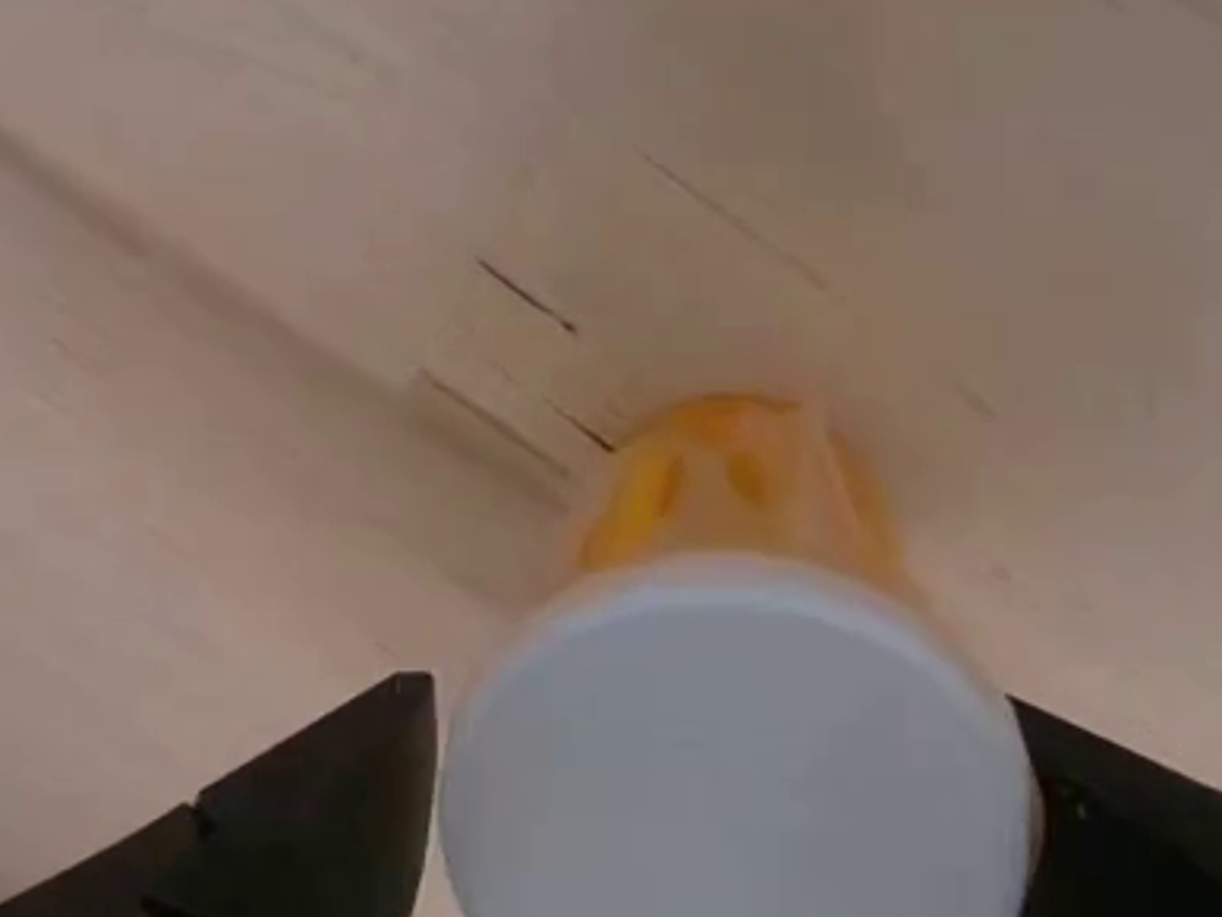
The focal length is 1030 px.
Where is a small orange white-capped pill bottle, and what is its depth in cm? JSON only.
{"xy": [732, 764], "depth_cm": 7.6}
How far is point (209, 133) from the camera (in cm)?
12.8
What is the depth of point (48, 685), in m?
0.165
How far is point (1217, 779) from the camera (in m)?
0.141
